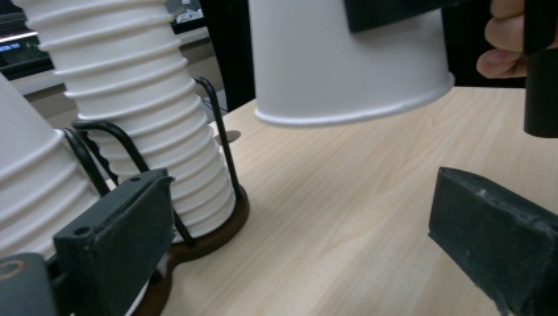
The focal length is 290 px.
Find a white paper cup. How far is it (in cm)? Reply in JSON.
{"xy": [337, 75], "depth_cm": 11.1}
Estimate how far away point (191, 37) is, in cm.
173.5
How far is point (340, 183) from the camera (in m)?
0.29
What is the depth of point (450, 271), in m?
0.18
